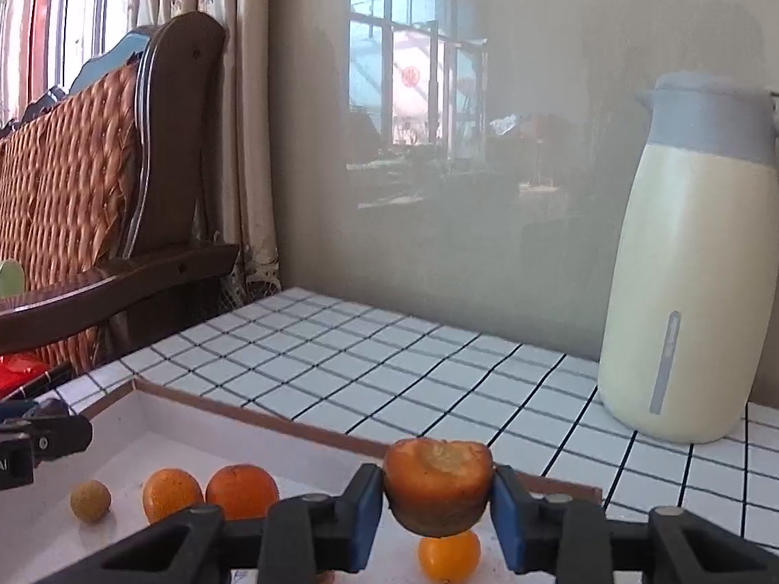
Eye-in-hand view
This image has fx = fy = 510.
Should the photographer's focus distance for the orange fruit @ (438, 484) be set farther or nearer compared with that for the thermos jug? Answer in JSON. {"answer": "nearer"}
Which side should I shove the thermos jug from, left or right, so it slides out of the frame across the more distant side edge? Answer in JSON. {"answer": "right"}
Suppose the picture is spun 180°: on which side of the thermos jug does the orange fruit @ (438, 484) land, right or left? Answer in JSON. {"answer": "right"}
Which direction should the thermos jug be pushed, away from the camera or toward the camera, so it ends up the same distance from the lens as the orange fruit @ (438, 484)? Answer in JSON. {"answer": "toward the camera"}
